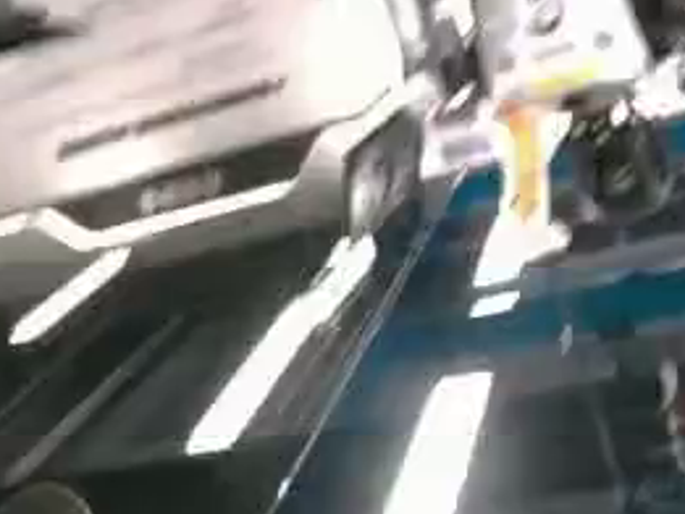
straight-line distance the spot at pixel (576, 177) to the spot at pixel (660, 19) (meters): 0.32
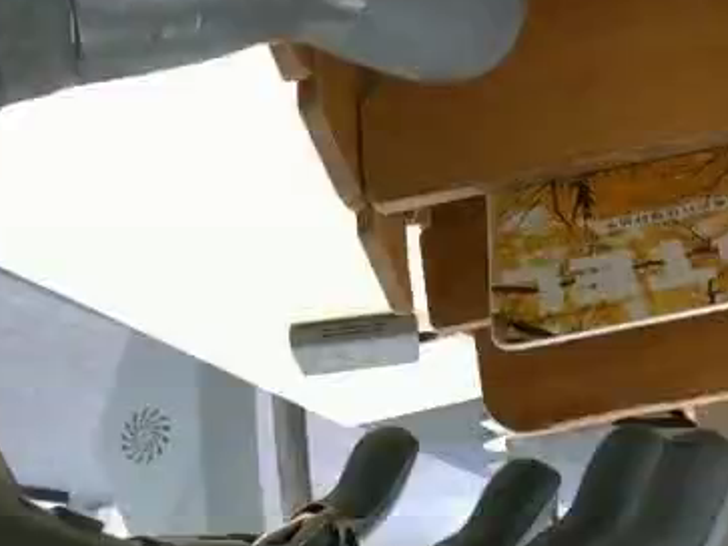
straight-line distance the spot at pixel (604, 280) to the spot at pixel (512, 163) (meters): 0.03
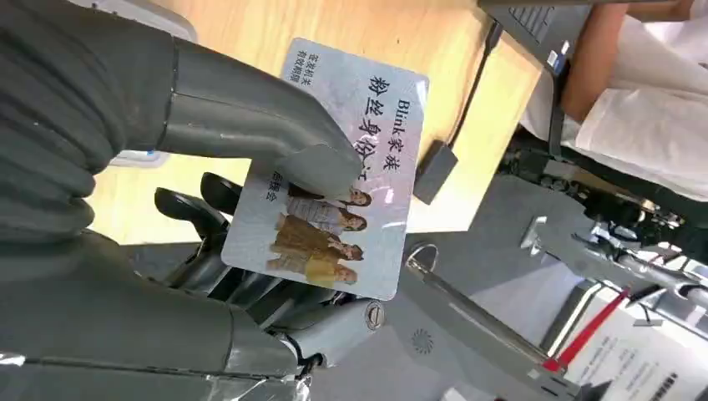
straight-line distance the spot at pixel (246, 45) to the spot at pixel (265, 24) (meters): 0.02
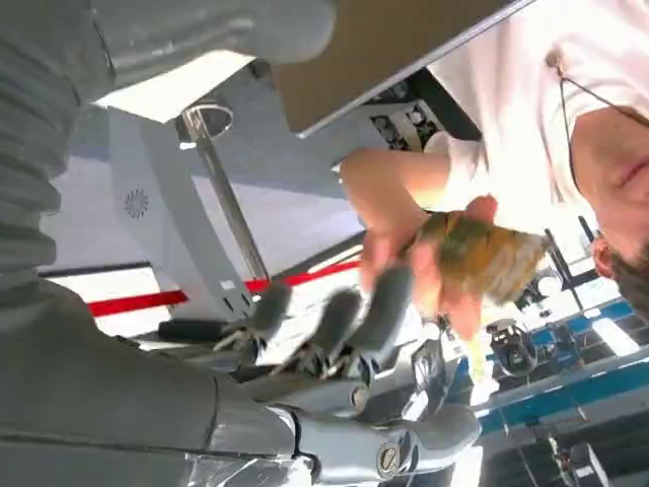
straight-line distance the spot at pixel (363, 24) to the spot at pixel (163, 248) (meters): 1.36
